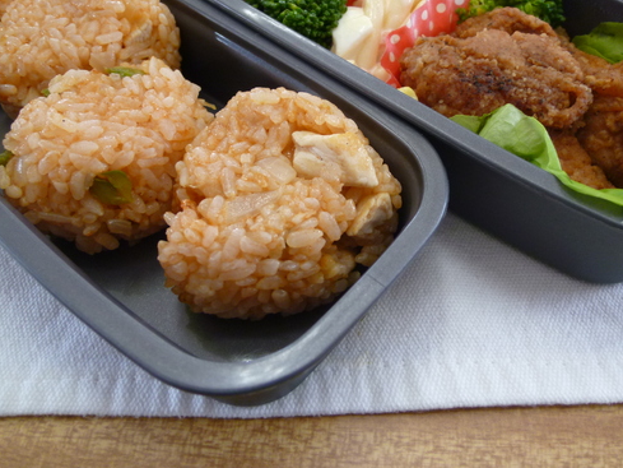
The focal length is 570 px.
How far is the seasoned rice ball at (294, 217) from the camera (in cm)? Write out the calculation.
Edges: (165, 215), (399, 215)
Physical size: about 5.9 cm
Apparent size = 399 - 165 = 234 px
Distance from the camera = focal length * physical size / apparent size = 570 * 5.9 / 234 = 14.4 cm
